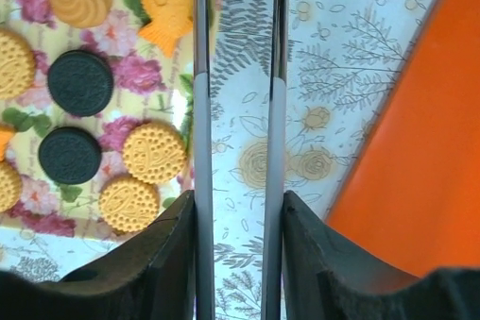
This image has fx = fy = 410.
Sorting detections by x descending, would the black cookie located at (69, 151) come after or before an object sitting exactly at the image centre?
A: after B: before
A: after

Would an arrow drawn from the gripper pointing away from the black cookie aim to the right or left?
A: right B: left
A: right

